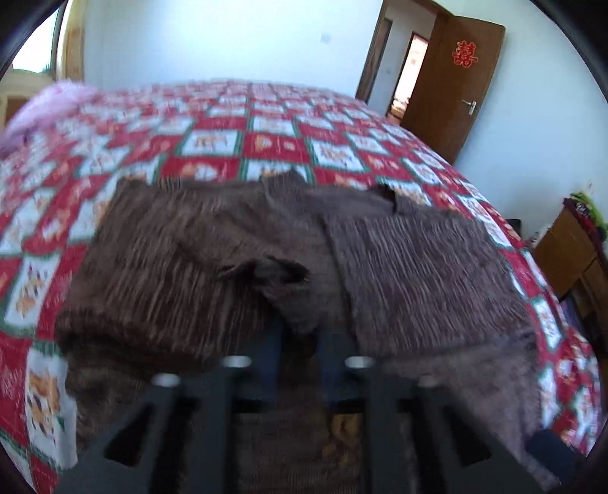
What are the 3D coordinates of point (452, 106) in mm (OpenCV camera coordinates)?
(1497, -1468, 1491)

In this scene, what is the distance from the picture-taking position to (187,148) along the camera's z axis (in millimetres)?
269

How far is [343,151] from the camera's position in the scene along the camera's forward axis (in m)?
0.35

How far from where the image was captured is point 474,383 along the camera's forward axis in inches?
4.83

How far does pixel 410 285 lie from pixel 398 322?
41 mm

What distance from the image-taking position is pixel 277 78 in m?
1.56

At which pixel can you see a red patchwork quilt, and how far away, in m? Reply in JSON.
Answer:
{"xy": [265, 125], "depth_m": 0.361}

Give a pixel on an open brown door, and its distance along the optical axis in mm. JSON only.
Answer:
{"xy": [452, 87], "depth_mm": 1403}

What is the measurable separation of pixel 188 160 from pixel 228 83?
83.5cm

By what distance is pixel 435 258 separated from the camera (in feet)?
0.67

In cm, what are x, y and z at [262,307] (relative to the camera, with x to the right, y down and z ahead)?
(-2.1, 2.8, 13.6)

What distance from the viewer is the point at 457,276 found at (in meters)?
0.19

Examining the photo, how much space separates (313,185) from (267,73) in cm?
198.6

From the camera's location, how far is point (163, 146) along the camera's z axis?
26.9cm

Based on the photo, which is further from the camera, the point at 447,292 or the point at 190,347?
the point at 447,292

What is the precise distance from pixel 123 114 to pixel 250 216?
59.8 cm

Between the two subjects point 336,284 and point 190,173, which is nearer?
point 336,284

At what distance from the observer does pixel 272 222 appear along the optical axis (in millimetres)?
190

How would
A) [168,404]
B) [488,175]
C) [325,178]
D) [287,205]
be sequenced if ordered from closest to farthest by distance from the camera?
1. [168,404]
2. [287,205]
3. [325,178]
4. [488,175]
